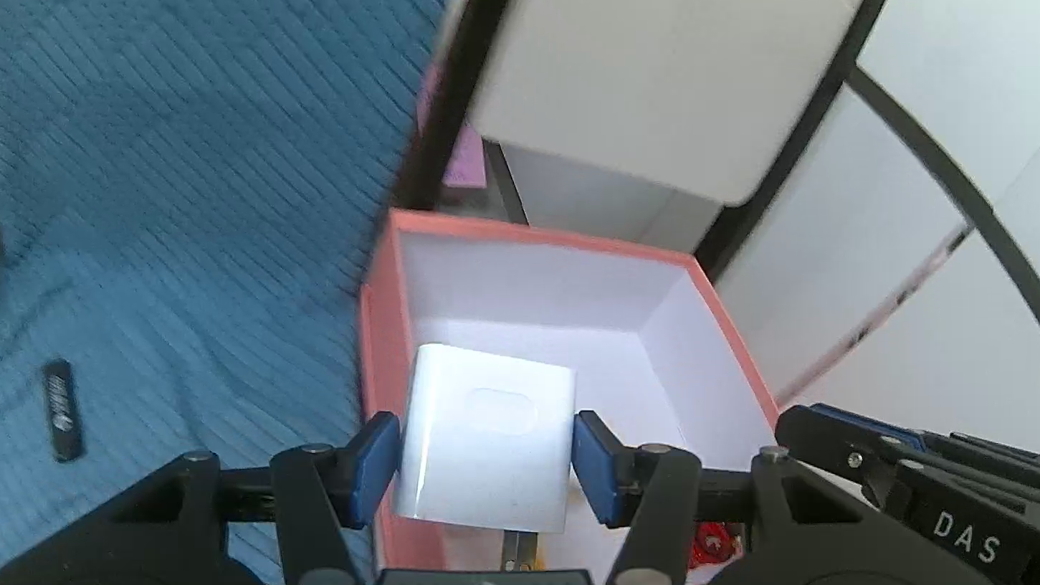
Width across the white charger at pixel column 487, row 435, please. Use inches. Leave out the unit. 1.8
Taking depth into account, what's the distance between the white charger at pixel column 487, row 435 and the pink box at pixel column 659, row 374? Use inches. Leave out the unit. 17.0
The pink box at pixel column 659, row 374 — depth? Use inches. Leave out the unit. 20.9
